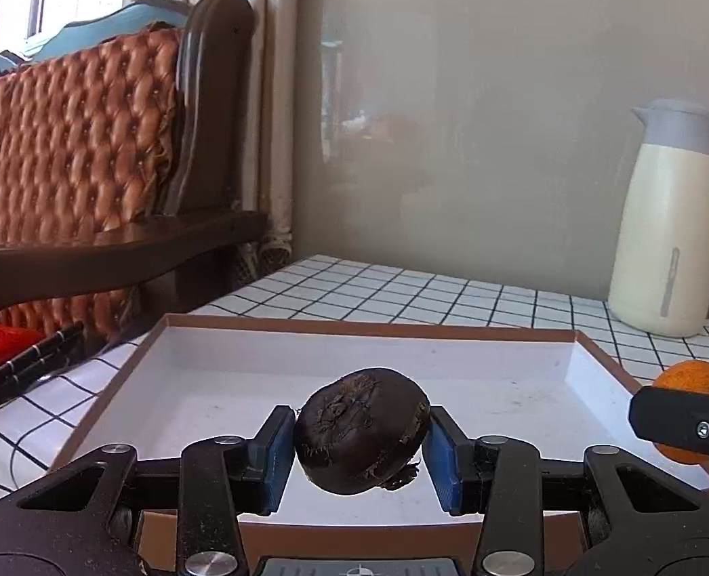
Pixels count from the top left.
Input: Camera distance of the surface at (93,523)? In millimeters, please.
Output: 64 mm
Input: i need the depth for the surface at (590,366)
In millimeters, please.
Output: 356 mm
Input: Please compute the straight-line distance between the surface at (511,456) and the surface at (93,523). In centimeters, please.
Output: 7.6 cm
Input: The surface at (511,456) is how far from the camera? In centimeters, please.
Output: 9.2 cm
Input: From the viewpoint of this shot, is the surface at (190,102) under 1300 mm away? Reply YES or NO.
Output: YES
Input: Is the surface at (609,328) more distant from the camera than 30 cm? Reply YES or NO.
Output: YES
